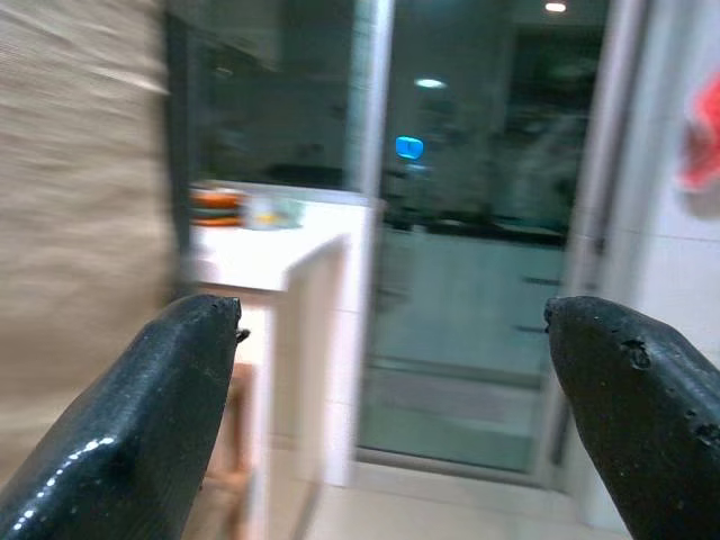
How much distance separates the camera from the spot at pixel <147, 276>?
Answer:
0.412 metres.
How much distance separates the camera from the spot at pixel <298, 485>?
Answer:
0.947 metres.
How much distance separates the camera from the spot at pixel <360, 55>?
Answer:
1.071 metres.
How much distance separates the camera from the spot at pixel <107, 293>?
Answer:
0.362 metres.
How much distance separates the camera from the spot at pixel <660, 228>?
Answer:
0.969 metres.
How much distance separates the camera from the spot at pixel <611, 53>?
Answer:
1.029 metres.
